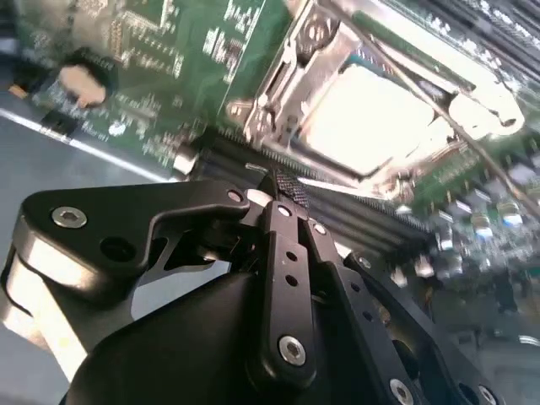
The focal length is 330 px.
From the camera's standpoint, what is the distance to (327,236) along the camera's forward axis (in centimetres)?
12.5

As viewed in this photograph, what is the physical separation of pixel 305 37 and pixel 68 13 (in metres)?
0.09

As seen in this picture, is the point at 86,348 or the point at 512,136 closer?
the point at 86,348

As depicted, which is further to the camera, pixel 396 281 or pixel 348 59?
pixel 396 281

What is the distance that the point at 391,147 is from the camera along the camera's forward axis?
139 millimetres

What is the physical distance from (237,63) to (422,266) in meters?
0.15

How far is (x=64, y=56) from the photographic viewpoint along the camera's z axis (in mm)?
144

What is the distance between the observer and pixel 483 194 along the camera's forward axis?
0.495 ft

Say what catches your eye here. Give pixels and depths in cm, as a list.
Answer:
- cpu (371, 118): 13.0 cm

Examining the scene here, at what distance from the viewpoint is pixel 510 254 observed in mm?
192

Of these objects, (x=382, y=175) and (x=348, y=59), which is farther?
(x=382, y=175)

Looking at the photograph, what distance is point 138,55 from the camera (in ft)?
0.45

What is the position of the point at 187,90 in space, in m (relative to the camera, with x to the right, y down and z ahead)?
(-0.036, -0.049, 0.146)

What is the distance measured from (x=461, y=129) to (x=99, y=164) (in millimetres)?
175

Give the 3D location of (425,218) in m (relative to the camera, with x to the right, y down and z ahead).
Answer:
(0.085, 0.009, 0.182)

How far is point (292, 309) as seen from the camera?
7.3cm

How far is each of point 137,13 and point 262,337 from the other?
122 mm

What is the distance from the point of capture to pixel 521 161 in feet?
0.44
